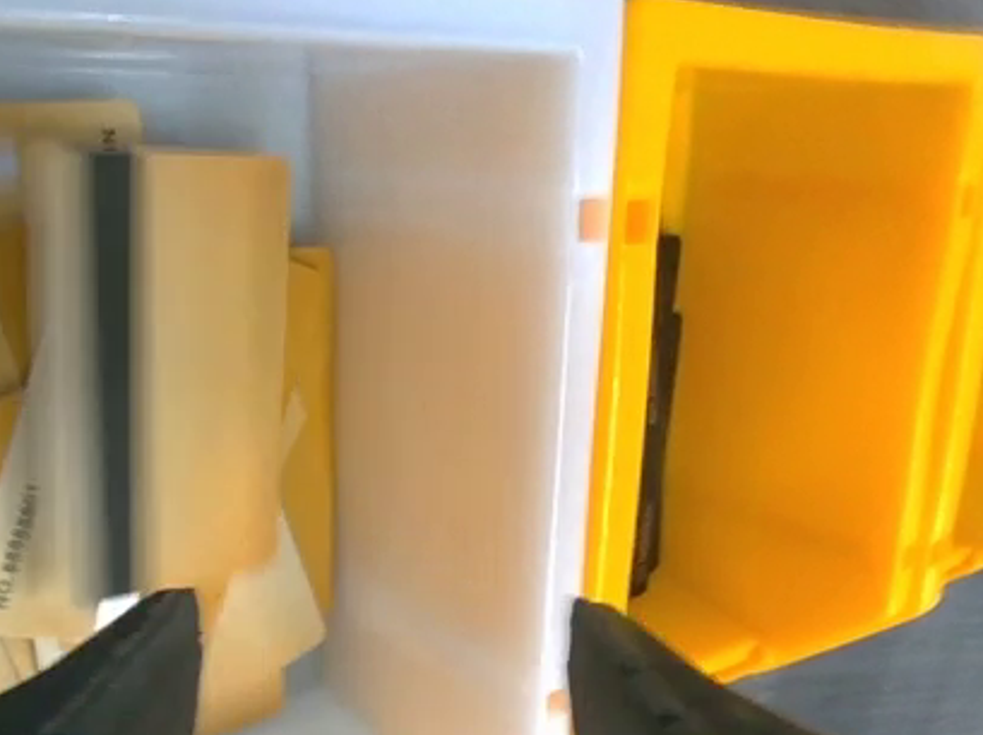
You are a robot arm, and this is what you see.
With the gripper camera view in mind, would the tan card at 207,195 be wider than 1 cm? Yes.
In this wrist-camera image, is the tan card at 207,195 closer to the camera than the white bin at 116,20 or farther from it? Farther.
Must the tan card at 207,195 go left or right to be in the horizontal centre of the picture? Right.
